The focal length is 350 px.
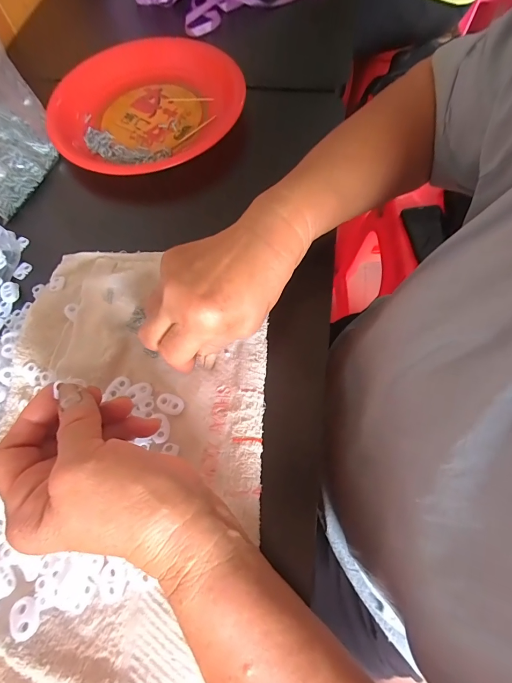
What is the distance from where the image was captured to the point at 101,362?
0.926 ft

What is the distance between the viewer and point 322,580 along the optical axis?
0.382 metres

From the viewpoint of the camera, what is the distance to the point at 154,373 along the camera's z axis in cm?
29.1

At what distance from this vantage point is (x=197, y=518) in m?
0.175

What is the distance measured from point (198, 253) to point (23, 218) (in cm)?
28.3

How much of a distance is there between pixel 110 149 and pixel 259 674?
0.479m

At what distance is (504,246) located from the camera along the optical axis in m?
0.191

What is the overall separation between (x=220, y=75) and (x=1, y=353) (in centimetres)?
38.9

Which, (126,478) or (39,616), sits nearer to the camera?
(126,478)

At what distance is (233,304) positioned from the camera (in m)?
0.217

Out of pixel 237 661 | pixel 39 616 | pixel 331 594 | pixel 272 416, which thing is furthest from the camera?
pixel 272 416

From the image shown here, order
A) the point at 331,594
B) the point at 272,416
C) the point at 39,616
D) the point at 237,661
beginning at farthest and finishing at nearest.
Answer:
the point at 272,416, the point at 331,594, the point at 39,616, the point at 237,661

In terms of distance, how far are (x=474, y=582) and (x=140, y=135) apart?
1.633 ft

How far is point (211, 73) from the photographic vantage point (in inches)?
16.49

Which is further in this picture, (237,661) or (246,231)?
(246,231)

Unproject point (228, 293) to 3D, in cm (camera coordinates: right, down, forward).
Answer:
(-1.7, -3.0, 21.5)

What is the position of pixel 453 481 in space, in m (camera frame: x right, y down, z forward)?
(0.109, 0.077, 0.190)

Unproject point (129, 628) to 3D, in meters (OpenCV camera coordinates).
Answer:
(-0.081, 0.183, 0.220)

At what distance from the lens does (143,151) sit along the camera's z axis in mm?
393

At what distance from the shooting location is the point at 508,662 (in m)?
0.157

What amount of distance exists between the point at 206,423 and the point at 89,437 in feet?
0.330

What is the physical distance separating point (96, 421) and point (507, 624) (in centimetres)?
22.8
